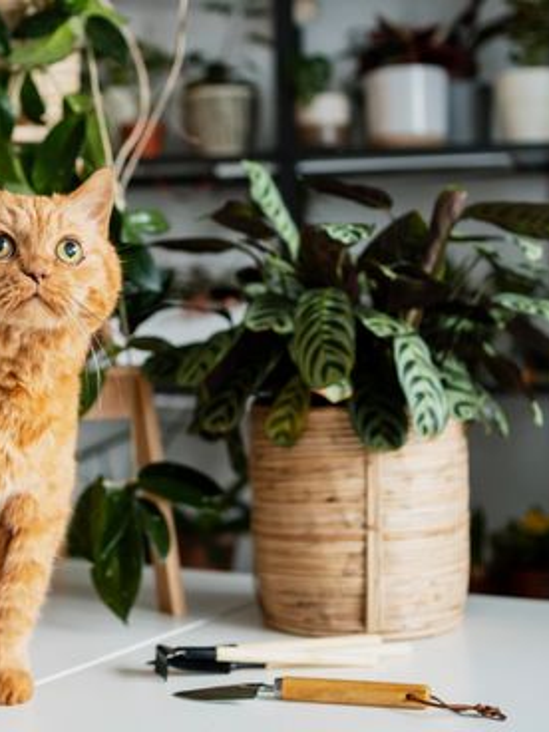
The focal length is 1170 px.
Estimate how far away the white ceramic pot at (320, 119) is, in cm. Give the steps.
Endpoints: (326, 90), (326, 147)
Actual size: about 13.6 cm
Size in the image = 147 - 90 = 57 px
Distance = focal length * actual size / size in the image = 1170 * 13.6 / 57 = 279.2 cm
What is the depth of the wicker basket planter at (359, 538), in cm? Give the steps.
Endpoints: (337, 407), (337, 635)
Actual size: about 23.4 cm
Size in the image = 635 - 407 = 228 px
Distance = focal length * actual size / size in the image = 1170 * 23.4 / 228 = 120.1 cm
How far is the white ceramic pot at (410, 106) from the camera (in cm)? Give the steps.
Endpoints: (364, 105), (449, 105)
Actual size: about 19.4 cm
Size in the image = 449 - 364 = 85 px
Distance = focal length * actual size / size in the image = 1170 * 19.4 / 85 = 267.0 cm
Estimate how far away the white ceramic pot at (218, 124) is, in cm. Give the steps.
Endpoints: (219, 82), (219, 157)
Actual size: about 18.3 cm
Size in the image = 157 - 82 = 75 px
Distance = focal length * actual size / size in the image = 1170 * 18.3 / 75 = 285.5 cm
